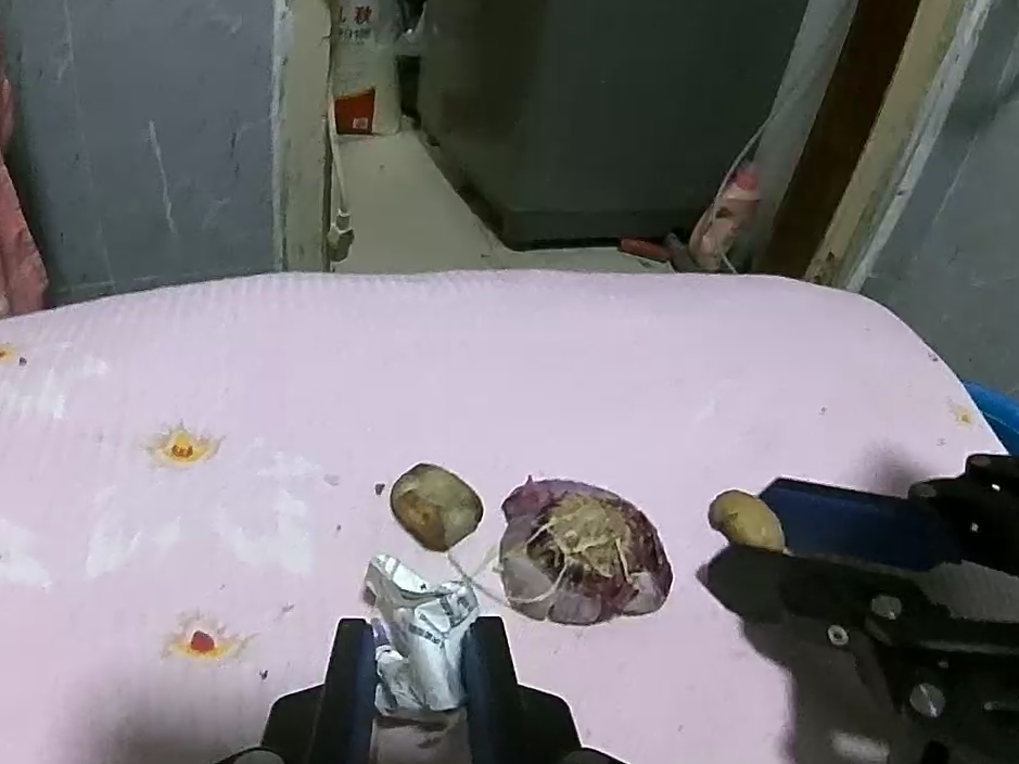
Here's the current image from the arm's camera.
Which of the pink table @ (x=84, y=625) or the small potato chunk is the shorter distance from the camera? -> the pink table
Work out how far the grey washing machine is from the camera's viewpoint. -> 75.9 centimeters
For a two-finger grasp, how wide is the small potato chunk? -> 2.1 centimeters
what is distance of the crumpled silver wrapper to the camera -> 11.7 centimeters
